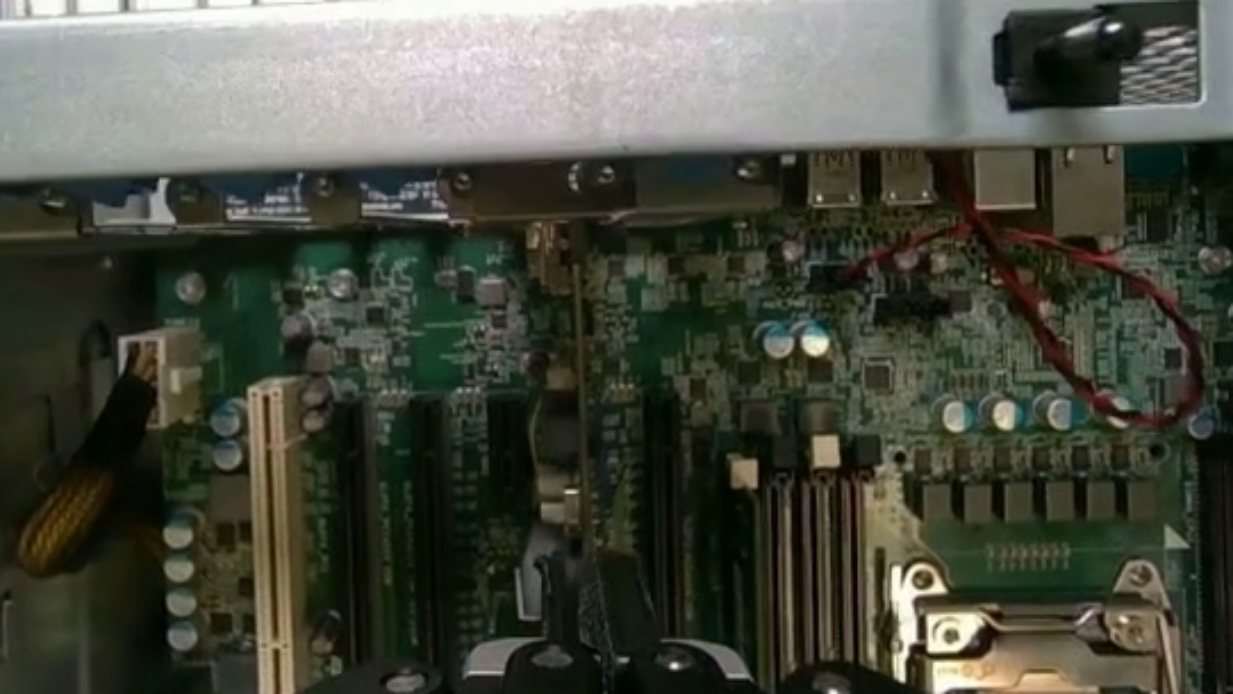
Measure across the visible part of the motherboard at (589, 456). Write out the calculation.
Real span ~ 27.7 cm
Opposite edges: (162, 450), (1199, 466)
Apparent span = sqrt((1199 - 162)**2 + (466 - 450)**2) = 1037 px
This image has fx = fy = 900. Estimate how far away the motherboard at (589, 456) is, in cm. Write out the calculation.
Depth = focal length * real span / apparent span = 900 * 27.7 / 1037 = 24.0 cm
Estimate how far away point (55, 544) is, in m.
0.18
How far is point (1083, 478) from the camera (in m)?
0.23
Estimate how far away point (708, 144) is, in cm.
8.8
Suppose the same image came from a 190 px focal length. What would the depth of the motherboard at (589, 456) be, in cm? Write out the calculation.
Depth = focal length * real span / apparent span = 190 * 27.7 / 1037 = 5.1 cm
